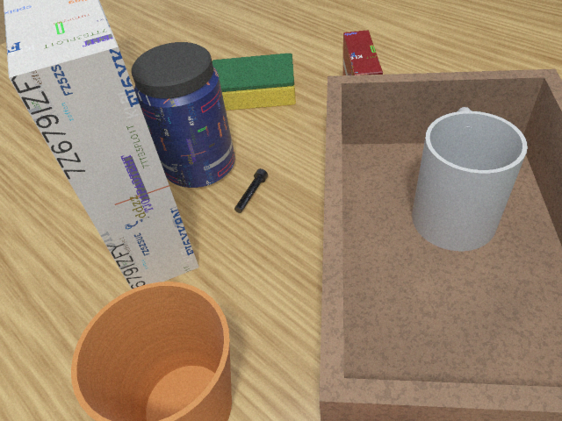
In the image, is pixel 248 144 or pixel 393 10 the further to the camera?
pixel 393 10

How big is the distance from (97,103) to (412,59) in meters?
0.433

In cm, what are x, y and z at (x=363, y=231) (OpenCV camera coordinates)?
(7.1, 1.8, 41.0)

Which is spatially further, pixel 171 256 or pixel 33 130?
pixel 33 130

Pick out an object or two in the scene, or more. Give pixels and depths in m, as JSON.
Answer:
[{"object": "cup", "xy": [155, 357], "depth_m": 0.324}, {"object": "bolt", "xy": [251, 189], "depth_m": 0.447}, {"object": "sponge", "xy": [256, 81], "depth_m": 0.529}, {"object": "jar", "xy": [184, 113], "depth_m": 0.398}]

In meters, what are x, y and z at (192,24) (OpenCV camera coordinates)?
(-0.129, -0.271, 0.699)

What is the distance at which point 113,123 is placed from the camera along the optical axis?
28.2 centimetres

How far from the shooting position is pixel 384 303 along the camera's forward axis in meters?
0.363

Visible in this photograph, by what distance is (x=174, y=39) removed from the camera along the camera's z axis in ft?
2.209

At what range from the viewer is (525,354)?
327 mm

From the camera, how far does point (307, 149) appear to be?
49.3 cm

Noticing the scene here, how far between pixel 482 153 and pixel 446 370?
17.5 cm

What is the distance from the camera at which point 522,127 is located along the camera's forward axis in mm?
456

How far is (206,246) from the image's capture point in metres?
0.419

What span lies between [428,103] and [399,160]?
59 mm

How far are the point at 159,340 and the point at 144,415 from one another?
50 mm

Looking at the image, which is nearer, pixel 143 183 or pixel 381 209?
pixel 143 183

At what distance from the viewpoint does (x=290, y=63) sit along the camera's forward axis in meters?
0.547
